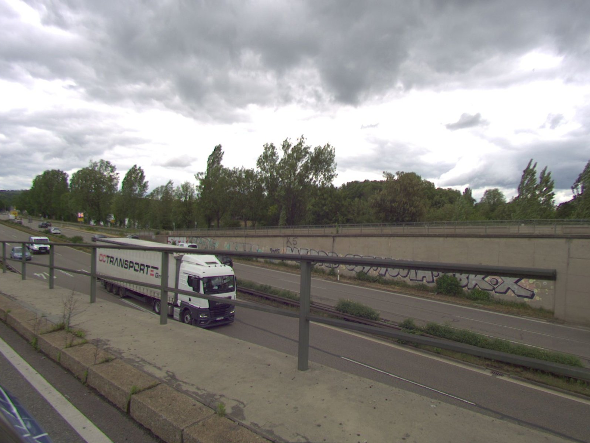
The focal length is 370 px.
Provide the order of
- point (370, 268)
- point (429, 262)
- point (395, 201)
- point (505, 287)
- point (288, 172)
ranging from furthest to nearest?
point (288, 172)
point (395, 201)
point (370, 268)
point (429, 262)
point (505, 287)

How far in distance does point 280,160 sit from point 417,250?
45.9 metres

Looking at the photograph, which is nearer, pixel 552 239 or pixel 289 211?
pixel 552 239

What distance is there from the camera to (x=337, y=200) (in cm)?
5528

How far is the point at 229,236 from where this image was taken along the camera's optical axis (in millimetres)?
55519

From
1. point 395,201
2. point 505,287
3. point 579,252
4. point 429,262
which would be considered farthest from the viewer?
point 395,201

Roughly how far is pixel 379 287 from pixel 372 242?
4.81m

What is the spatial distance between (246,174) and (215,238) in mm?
16075

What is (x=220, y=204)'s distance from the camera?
6384cm

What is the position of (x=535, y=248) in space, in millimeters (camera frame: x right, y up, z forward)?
(18846, -2031, 28436)

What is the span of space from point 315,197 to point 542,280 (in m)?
42.6

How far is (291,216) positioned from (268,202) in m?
6.40

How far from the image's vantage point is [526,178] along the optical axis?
1507 inches

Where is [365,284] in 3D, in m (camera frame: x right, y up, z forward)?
(7.18, -6.21, 37.43)

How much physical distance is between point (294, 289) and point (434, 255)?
1334cm

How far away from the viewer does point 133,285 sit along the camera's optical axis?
25.8 metres

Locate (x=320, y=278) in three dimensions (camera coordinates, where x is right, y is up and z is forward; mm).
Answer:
(2797, -6140, 40449)

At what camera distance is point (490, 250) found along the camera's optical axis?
101ft

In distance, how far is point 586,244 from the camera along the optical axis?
86.3ft

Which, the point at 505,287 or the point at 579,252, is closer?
the point at 579,252

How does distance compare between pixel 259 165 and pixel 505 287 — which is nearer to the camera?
pixel 505 287

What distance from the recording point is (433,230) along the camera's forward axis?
1592 inches

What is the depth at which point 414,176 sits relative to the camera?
47.1 metres
